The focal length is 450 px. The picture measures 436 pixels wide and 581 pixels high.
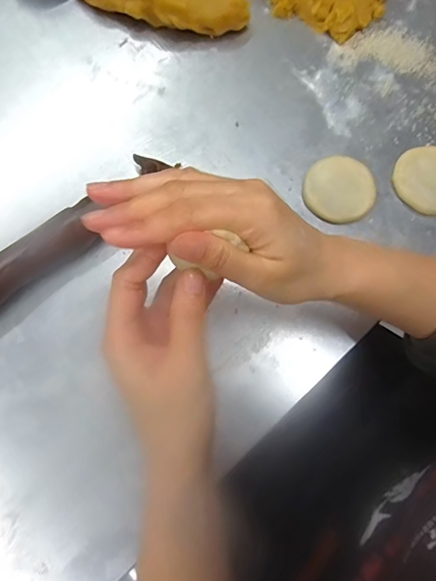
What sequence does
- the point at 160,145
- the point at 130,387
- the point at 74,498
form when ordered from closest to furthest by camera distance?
the point at 130,387
the point at 74,498
the point at 160,145

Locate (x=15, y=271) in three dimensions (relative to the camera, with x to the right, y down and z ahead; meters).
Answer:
(-0.171, -0.017, 0.378)

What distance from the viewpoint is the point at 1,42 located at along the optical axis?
0.444 m

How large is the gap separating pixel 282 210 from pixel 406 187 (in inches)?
9.33

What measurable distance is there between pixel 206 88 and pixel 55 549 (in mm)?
429

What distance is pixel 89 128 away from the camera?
0.430 m

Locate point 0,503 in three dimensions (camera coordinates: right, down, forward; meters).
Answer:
(-0.170, 0.166, 0.364)

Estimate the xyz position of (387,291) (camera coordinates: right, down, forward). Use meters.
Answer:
(0.105, 0.000, 0.281)

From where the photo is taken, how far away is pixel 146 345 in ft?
0.832

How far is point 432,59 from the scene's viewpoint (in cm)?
46.0

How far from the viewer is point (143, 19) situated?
1.439 feet

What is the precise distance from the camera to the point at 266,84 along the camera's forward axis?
0.445m

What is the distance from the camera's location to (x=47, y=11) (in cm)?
45.6

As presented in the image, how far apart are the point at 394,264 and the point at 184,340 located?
0.150 m

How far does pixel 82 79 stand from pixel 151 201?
0.282m

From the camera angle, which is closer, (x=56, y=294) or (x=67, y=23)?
(x=56, y=294)

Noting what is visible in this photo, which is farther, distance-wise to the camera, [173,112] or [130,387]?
[173,112]

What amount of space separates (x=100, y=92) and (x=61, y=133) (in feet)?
0.187

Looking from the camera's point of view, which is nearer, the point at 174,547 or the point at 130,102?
the point at 174,547

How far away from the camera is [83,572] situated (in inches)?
14.07

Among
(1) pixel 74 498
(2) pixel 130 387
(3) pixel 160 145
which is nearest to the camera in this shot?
(2) pixel 130 387

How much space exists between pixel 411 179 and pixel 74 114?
332 mm

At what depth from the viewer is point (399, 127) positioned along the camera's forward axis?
443 millimetres
